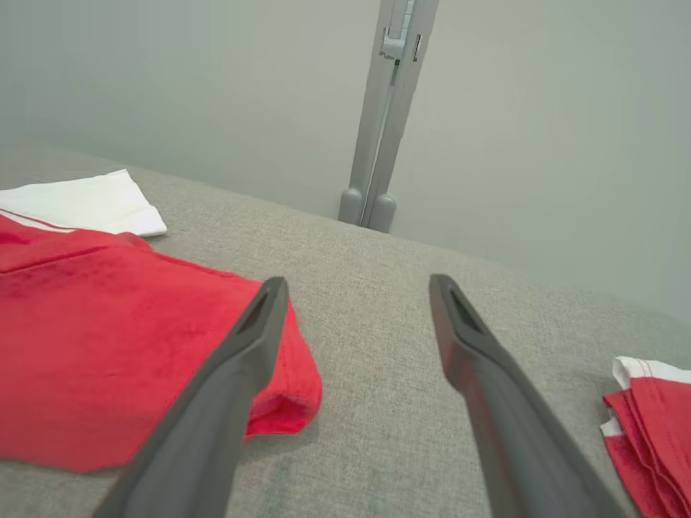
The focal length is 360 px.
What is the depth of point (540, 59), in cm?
48.2
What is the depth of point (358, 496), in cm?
18.0
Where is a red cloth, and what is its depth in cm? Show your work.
Pixel: (52, 340)
Opposite edges: (27, 461), (74, 231)
Size in pixels = sqrt((74 - 27)^2 + (461 - 231)^2) = 235 px
Physical size ≈ 11.7 cm
Depth = focal length * physical size / size in pixels = 360 * 11.7 / 235 = 17.9 cm
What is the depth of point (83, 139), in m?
0.734
